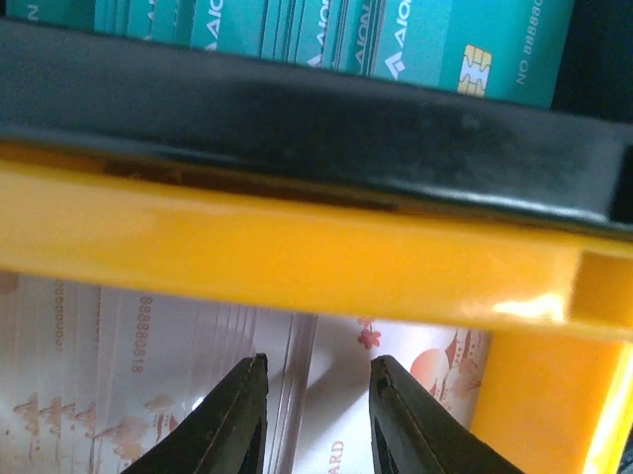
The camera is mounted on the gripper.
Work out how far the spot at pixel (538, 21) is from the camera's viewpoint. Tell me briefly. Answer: The range from the camera to the spot at pixel (538, 21) is 9.5 cm.
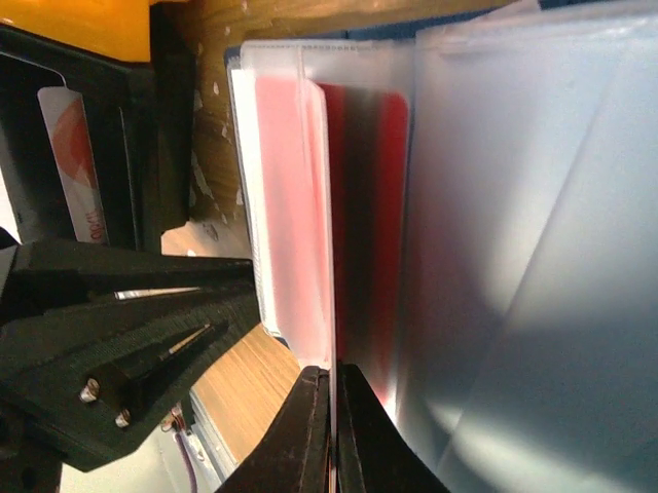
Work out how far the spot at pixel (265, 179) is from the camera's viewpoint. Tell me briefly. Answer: The range from the camera to the spot at pixel (265, 179) is 11.7 cm.
